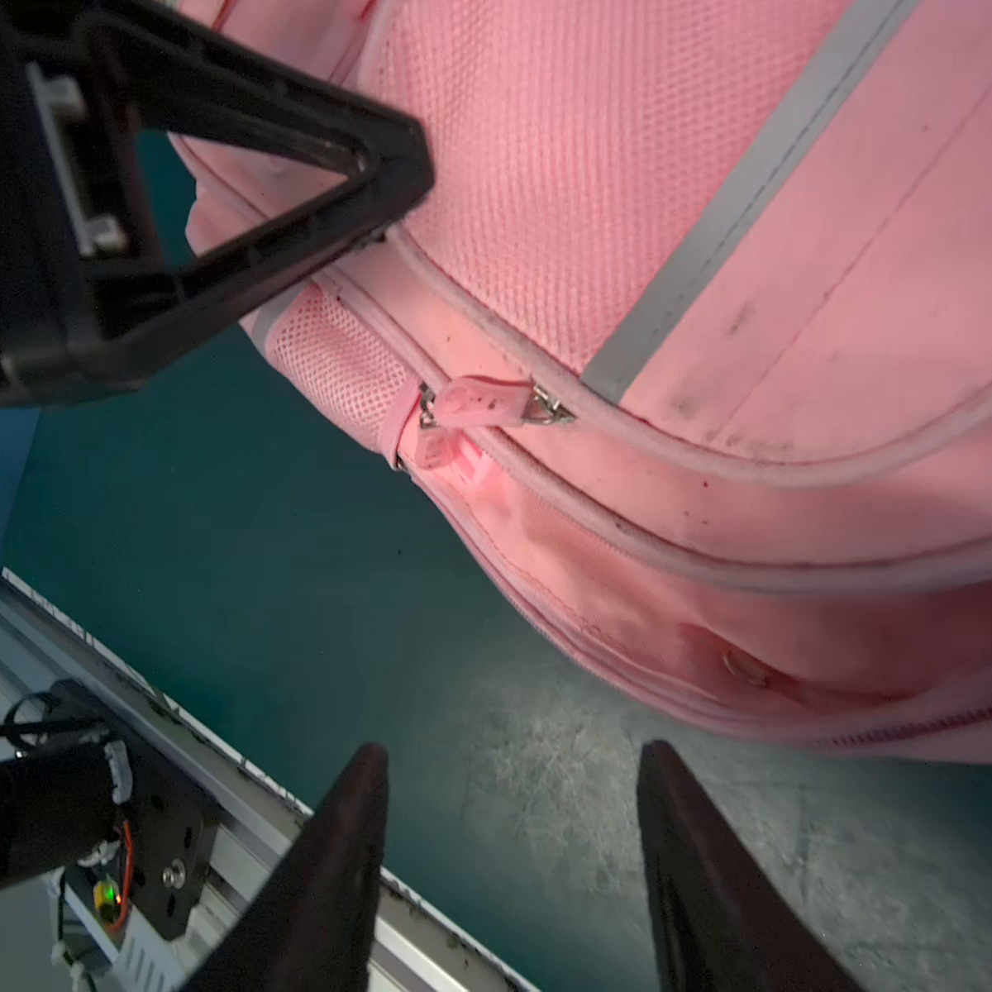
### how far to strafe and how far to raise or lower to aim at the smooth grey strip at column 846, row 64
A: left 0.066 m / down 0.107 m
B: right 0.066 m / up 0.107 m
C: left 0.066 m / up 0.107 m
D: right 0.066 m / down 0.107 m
B

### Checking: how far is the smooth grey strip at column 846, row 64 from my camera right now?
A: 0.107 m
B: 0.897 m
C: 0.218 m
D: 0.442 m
A

